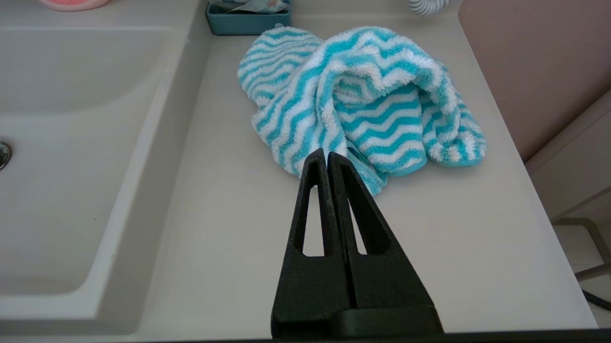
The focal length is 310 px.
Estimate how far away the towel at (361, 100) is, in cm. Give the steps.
Real size ≈ 18.2 cm
Edges: (257, 132), (448, 74)
Size in the image = √((448 − 257)² + (132 − 74)²) = 200 px
Distance from the camera = focal length × real size ÷ size in the image = 310 × 18.2 ÷ 200 = 28.2 cm
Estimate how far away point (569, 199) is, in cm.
63.2
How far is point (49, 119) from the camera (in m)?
0.441
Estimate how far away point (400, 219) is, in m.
0.291
